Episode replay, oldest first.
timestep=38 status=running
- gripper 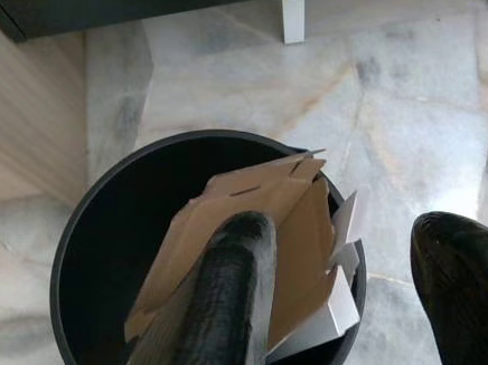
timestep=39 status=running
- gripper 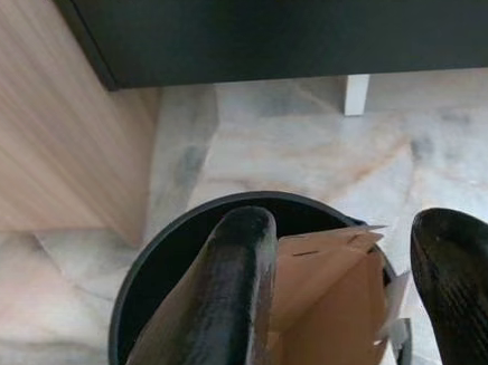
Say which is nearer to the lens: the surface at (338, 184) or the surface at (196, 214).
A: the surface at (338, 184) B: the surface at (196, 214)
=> B
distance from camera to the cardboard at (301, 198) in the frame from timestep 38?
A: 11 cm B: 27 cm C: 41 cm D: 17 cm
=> C
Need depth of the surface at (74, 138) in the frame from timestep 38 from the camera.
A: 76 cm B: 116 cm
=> A
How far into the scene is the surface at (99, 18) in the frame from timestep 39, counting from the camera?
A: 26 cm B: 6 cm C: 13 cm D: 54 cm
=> D
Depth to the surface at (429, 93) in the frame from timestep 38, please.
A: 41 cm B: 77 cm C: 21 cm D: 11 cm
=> B
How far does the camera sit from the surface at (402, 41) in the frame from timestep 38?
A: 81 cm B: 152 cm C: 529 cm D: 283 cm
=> A
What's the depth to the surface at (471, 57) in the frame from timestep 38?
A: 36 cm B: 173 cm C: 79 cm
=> C
